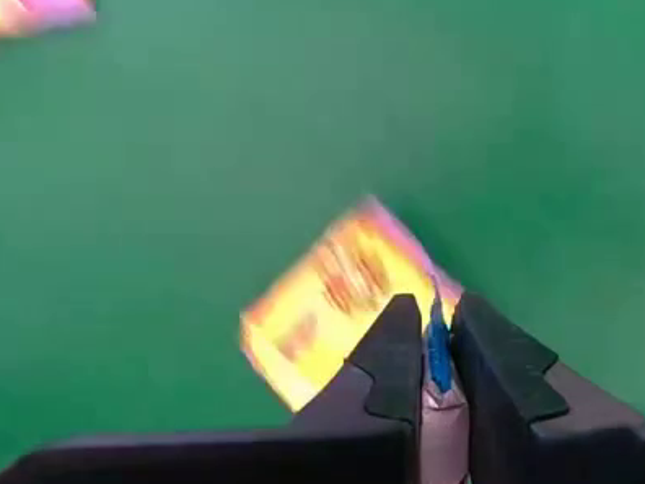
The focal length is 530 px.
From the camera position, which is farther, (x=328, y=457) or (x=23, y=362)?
(x=23, y=362)

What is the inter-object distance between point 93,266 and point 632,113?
194 millimetres

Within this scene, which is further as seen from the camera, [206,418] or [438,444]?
[206,418]

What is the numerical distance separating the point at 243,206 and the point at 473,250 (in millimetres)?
79

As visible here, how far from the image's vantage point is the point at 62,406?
235 mm

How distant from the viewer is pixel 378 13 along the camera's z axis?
0.155m

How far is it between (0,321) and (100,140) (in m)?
0.094

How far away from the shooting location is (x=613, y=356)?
15.1 cm

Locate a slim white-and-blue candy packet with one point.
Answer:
[435,359]

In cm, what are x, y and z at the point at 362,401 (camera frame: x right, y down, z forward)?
(0.5, 1.9, 6.3)

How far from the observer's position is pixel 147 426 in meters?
0.221

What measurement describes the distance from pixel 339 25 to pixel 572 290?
107 millimetres

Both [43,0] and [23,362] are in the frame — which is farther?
[23,362]

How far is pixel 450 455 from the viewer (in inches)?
3.13

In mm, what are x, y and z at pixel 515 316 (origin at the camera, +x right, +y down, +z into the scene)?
(60, 23, 160)

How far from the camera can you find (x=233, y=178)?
18.4 cm

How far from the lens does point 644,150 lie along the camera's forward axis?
0.449ft

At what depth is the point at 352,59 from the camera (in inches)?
6.34
